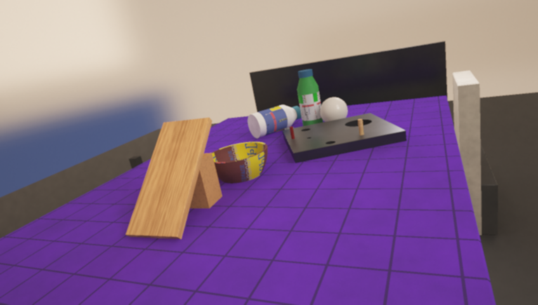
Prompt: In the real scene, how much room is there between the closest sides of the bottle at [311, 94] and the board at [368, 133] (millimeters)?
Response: 47mm

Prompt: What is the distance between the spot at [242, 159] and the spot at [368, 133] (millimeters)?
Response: 220mm

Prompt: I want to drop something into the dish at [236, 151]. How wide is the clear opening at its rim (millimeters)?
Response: 89mm

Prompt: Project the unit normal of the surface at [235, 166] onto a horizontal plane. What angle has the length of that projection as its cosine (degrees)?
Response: 12 degrees

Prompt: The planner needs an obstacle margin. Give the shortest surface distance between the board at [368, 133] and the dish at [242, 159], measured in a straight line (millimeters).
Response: 41mm

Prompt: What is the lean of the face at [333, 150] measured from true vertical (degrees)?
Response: 0 degrees

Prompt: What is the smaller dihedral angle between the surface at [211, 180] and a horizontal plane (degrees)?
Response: 90 degrees

